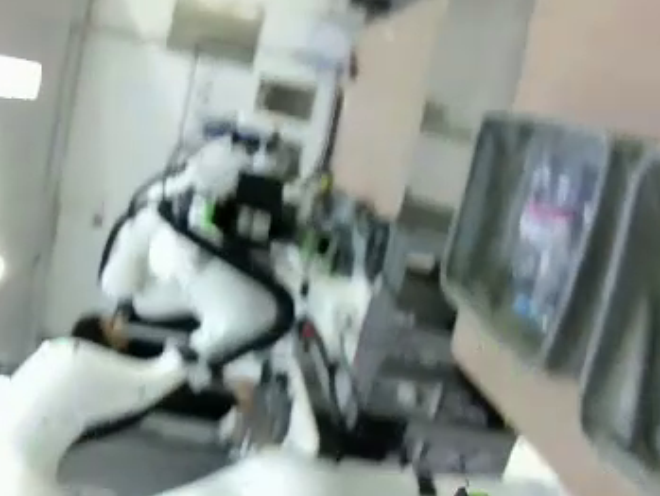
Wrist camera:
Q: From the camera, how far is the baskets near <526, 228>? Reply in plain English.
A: It's about 0.70 metres away.
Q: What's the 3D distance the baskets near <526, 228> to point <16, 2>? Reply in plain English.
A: Estimated: 3.88 metres.
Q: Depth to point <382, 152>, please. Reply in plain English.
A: 1.97 metres.
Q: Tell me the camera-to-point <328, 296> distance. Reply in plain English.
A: Roughly 1.95 metres.
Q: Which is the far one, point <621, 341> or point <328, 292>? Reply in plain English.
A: Point <328, 292>.
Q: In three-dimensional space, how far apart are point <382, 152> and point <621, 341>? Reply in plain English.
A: ~1.52 metres
